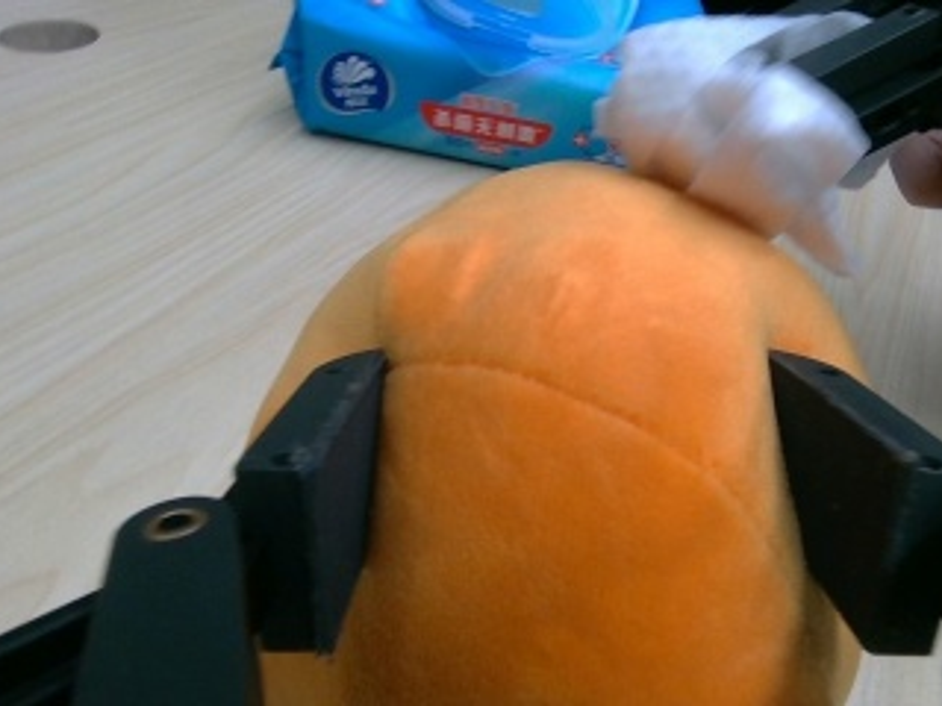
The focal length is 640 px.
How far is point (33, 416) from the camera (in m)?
0.183
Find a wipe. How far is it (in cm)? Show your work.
Position in the image: (728, 125)
Endpoints: (610, 142), (866, 142)
Apparent span = 866 - 610 = 256 px
Actual span ≈ 4.2 cm
Depth = focal length × actual span / apparent span = 640 × 4.2 / 256 = 10.5 cm
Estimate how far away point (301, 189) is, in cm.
28.0
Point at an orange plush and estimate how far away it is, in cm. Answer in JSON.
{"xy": [584, 486], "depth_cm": 7.6}
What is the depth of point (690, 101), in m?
0.105
